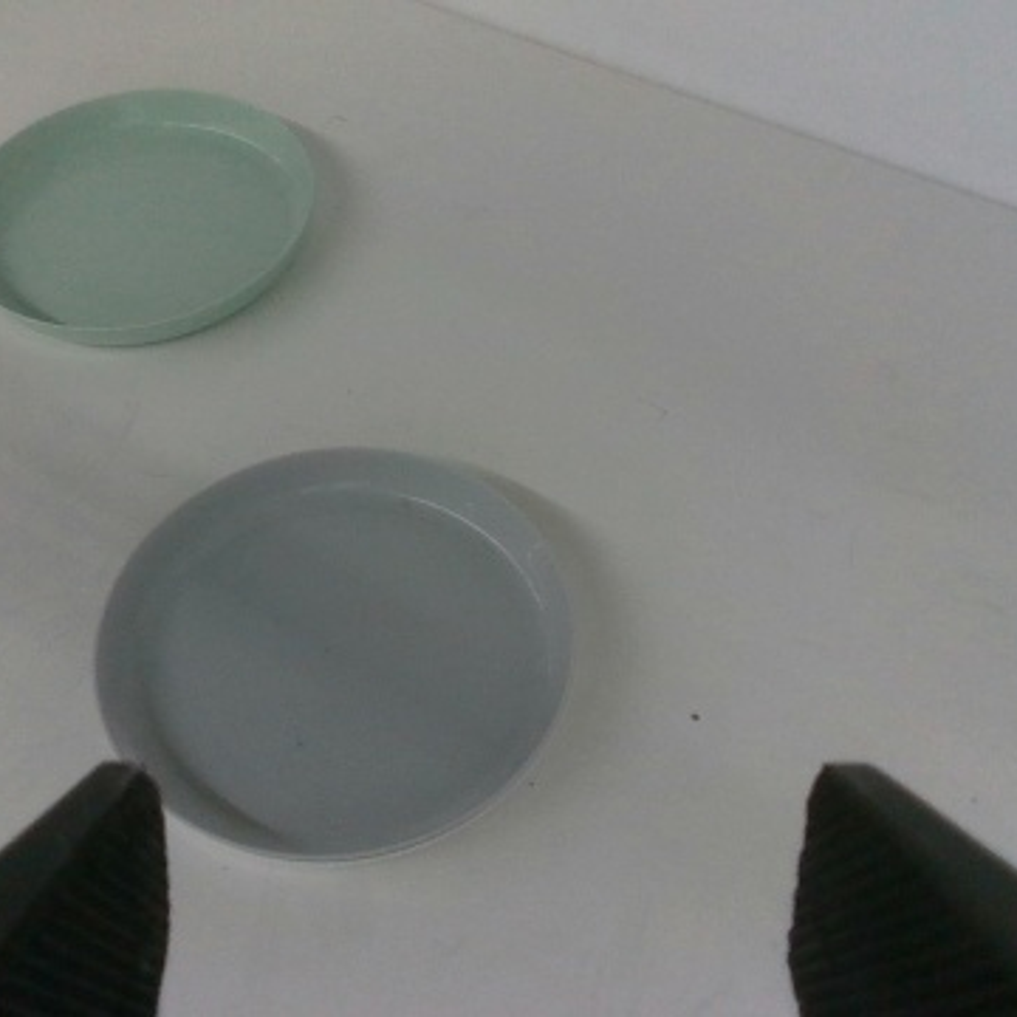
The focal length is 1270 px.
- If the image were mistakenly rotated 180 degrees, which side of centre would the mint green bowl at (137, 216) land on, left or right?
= right
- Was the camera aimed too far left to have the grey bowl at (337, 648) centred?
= no
